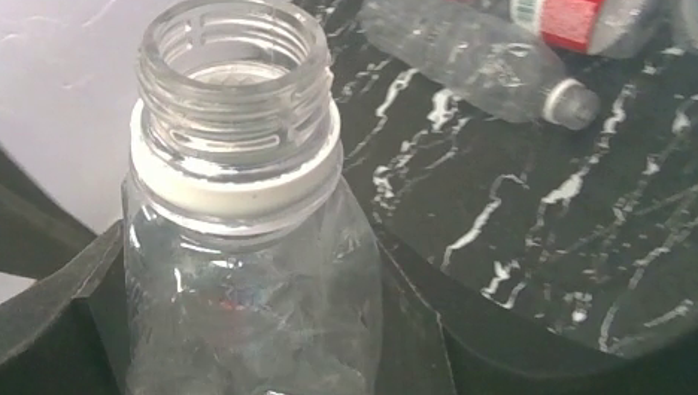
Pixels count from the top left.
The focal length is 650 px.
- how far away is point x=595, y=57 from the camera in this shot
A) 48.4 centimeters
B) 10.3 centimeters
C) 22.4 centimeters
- A)
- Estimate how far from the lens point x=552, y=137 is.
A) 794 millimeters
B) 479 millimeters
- B)
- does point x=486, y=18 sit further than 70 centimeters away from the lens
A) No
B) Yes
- A)
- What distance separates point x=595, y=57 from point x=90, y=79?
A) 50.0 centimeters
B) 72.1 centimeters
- A)
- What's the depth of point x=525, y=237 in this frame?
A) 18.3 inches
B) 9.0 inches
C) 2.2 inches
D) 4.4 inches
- A)
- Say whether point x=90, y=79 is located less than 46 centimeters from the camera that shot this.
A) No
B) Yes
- A)
